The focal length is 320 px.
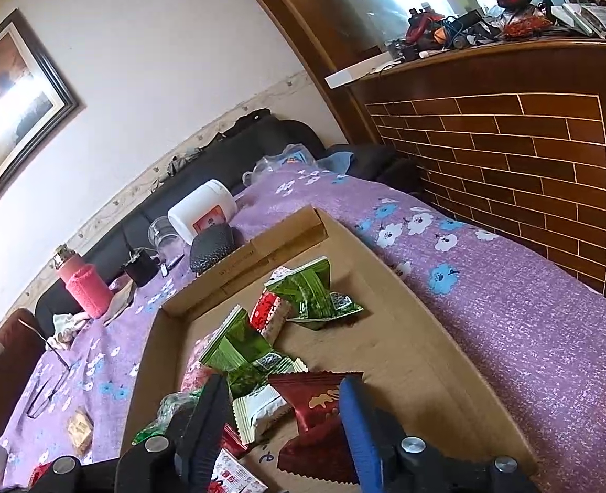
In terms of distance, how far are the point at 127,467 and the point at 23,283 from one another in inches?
87.98

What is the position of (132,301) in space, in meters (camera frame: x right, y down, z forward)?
(-0.326, 0.097, 0.551)

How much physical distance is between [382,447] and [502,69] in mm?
790

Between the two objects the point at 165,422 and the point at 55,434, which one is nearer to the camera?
the point at 165,422

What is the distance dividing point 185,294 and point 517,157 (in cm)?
80.0

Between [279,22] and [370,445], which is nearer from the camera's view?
[370,445]

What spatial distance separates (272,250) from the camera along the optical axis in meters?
0.337

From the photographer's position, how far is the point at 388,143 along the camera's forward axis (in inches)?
49.99

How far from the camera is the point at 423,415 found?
0.448 feet

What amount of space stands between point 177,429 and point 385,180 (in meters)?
1.146

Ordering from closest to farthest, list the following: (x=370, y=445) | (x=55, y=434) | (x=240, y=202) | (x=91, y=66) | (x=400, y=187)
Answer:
(x=370, y=445), (x=55, y=434), (x=240, y=202), (x=400, y=187), (x=91, y=66)

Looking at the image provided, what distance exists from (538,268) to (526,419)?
9.7 centimetres

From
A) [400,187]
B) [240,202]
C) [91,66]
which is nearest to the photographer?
[240,202]

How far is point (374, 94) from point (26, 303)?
7.463 ft

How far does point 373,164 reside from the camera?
45.43 inches

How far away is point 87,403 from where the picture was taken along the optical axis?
12.42 inches

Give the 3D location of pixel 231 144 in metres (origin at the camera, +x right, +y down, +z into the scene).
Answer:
(-0.351, -0.527, 1.552)

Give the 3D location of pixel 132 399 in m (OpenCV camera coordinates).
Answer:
(-0.135, 0.117, 0.208)

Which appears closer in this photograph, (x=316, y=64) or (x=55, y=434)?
(x=55, y=434)

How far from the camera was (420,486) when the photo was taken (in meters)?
0.055

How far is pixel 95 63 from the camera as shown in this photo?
133.7 cm

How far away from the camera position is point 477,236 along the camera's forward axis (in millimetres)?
206

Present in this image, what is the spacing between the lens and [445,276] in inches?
7.72
